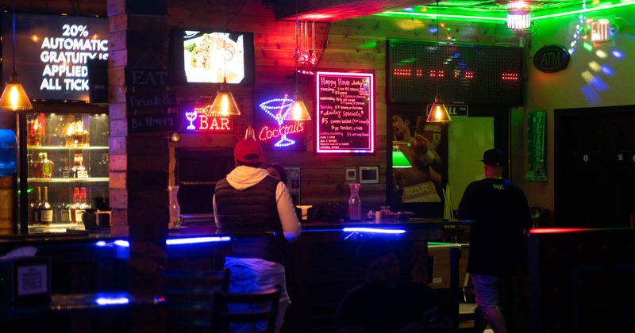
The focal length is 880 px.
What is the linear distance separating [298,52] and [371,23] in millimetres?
1273

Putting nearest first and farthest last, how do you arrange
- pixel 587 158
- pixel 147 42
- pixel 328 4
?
pixel 147 42, pixel 328 4, pixel 587 158

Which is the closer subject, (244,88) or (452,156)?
(244,88)

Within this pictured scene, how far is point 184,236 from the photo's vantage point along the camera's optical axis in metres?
6.60

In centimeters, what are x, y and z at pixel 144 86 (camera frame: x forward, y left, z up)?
(546, 108, 50)

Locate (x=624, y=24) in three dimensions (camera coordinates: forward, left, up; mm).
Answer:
(9844, -3448, 1601)

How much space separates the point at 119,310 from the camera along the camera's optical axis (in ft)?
14.4

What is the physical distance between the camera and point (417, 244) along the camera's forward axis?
7.82 meters

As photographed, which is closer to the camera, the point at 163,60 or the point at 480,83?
the point at 163,60

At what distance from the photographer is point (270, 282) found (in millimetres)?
5945

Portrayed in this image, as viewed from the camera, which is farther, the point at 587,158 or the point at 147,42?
the point at 587,158

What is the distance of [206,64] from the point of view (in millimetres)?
9211

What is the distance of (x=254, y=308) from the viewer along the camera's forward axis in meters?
5.74

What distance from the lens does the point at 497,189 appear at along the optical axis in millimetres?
6777

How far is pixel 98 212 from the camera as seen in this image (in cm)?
768

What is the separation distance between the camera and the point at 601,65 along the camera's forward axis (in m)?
10.1

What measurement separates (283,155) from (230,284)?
12.7 ft

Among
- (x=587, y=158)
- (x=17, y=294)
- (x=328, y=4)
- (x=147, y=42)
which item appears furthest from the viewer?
(x=587, y=158)

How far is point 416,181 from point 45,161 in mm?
4349

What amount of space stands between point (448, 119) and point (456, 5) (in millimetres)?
1582

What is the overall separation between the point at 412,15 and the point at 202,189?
3.32m

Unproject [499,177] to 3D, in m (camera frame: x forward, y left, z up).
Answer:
(6.89, -1.43, -0.08)

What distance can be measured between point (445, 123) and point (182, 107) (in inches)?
134
